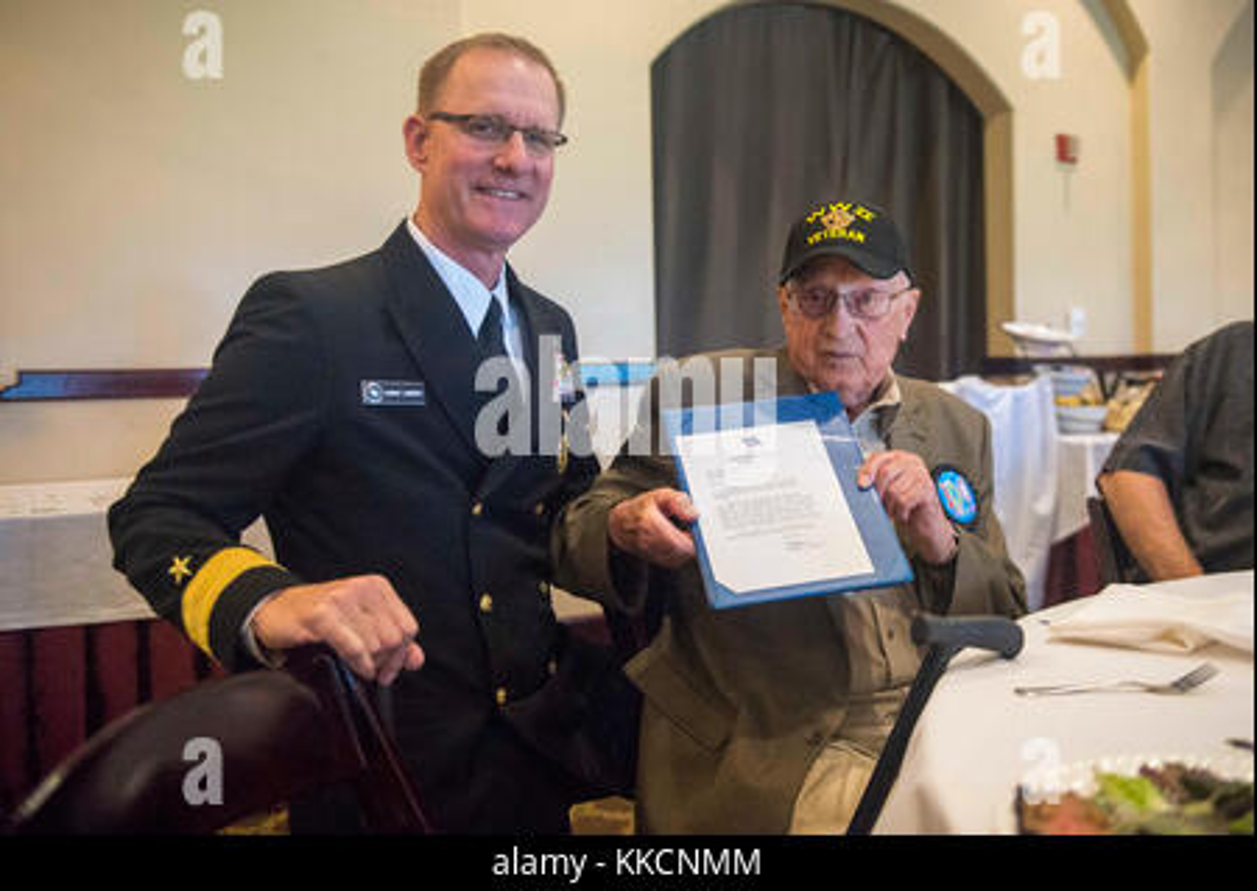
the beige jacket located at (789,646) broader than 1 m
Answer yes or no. No.
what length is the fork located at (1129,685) 0.18 m.
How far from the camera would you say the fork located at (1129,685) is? 1.12 m.
